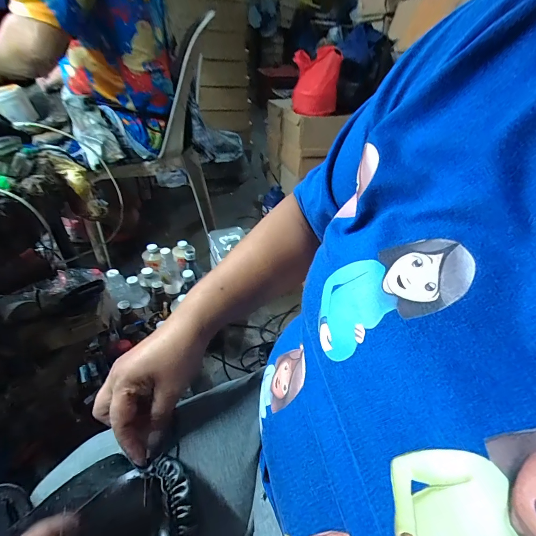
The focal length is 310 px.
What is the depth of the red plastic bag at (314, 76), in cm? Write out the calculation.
Opposite edges: (323, 45), (323, 116)
Actual span ≈ 23.0 cm
Span in pixels = 116 − 45 = 71 px
Depth = focal length × actual span / span in pixels = 310 × 23.0 / 71 = 100.4 cm
